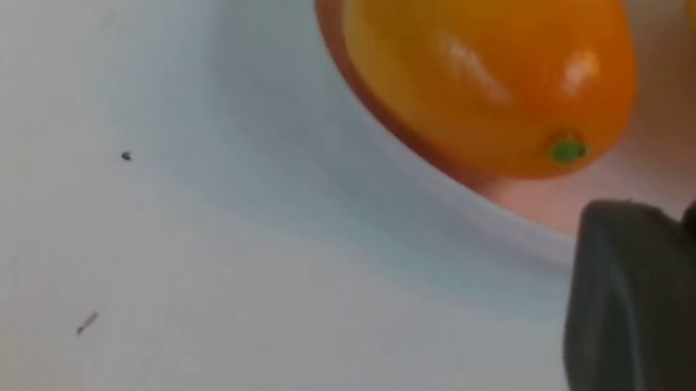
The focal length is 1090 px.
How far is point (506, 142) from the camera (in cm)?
24.2
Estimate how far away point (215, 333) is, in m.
0.247
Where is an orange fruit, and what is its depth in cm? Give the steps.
Pixel: (487, 28)
Edges: (344, 4), (622, 4)
Size in the image = 622 - 344 = 278 px
Physical size ≈ 6.3 cm
Depth = focal length * physical size / size in the image = 1090 * 6.3 / 278 = 24.7 cm
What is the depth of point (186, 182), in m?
0.279
